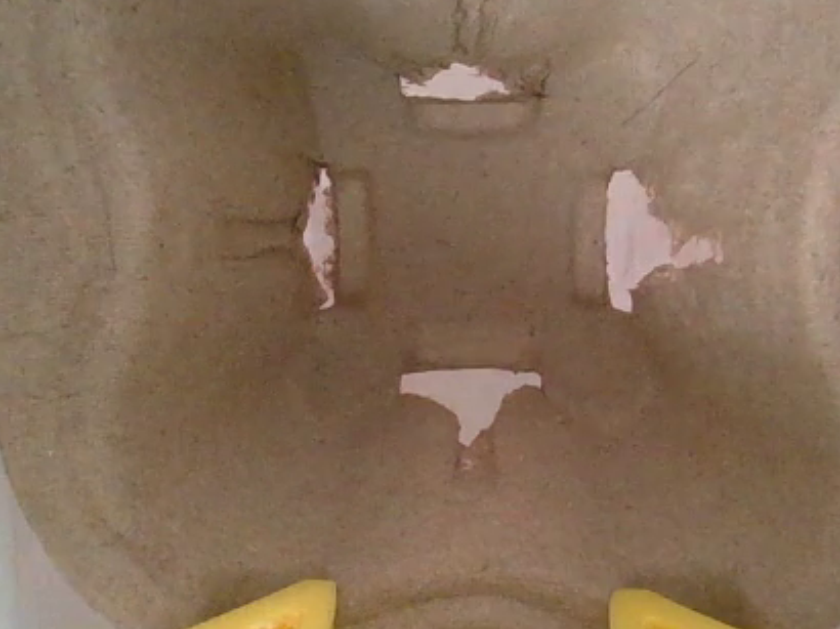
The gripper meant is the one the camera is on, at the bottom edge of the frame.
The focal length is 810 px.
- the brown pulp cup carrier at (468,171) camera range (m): 0.116
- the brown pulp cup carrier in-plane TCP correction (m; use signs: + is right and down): [-0.001, -0.041]
